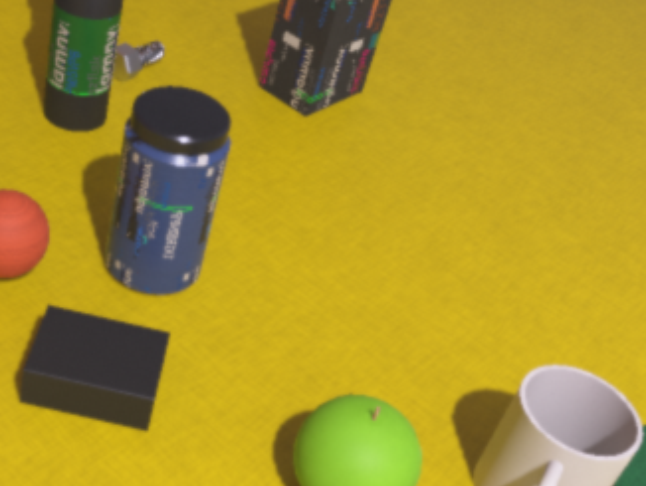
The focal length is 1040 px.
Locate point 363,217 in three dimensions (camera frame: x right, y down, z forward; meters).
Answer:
(0.036, -0.023, 0.951)

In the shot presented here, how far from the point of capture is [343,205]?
958 millimetres

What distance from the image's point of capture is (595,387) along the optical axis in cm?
72.0

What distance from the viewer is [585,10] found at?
1451mm

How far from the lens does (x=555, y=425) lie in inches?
29.49

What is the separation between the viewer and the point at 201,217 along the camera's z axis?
761 mm

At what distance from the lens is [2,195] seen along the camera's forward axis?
74.1 centimetres

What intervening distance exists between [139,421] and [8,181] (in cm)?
28.5

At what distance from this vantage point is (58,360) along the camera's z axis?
676 mm

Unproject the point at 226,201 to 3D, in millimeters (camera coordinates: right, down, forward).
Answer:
(-85, -37, 918)

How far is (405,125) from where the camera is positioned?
1.096 meters

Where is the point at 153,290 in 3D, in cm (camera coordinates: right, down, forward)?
(-13.0, 3.7, 78.9)

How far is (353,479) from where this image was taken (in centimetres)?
63.4
